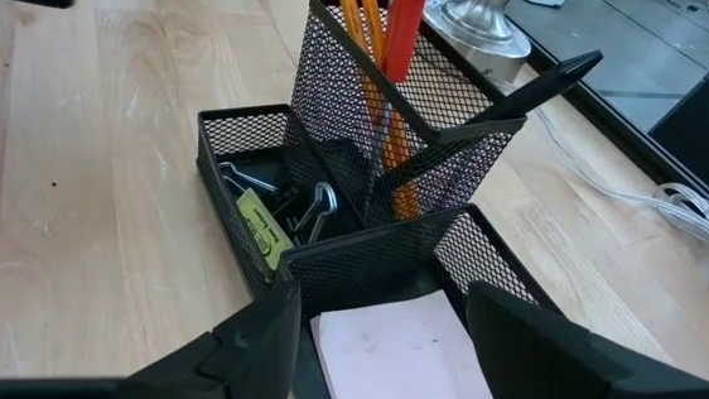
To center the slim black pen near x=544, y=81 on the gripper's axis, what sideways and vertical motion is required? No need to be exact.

It's 6 centimetres right and 5 centimetres up.

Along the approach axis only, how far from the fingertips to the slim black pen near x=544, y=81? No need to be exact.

5 centimetres or so.

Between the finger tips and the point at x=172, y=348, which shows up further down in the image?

In the image, the point at x=172, y=348 appears further down.

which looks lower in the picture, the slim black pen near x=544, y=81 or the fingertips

In the picture, the fingertips appear lower than the slim black pen near x=544, y=81.

